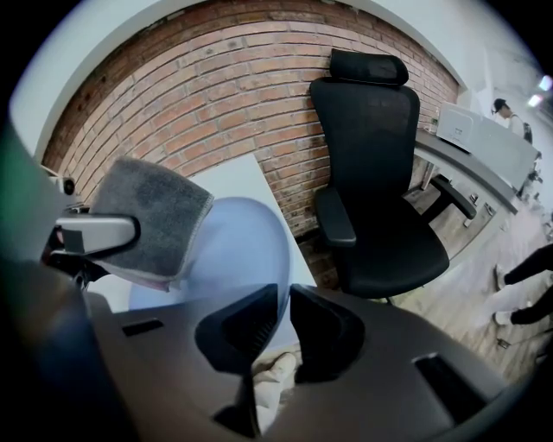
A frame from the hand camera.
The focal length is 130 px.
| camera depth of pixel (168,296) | 14 cm |
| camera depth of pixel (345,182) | 54 cm |
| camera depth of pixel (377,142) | 43 cm |
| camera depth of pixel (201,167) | 50 cm |
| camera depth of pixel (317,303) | 7 cm |
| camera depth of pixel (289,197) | 74 cm |
